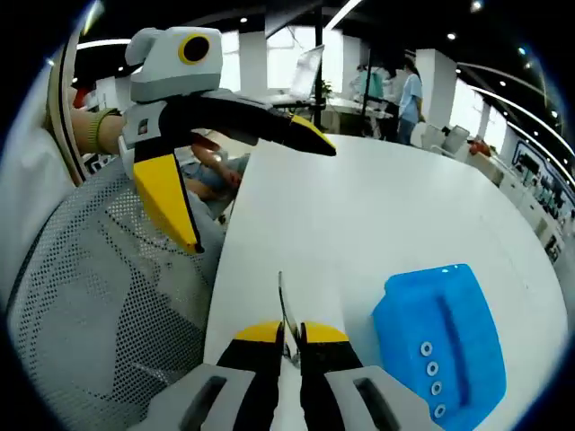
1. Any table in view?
Yes
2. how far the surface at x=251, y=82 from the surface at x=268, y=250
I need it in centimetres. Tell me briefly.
Around 428.8 cm.
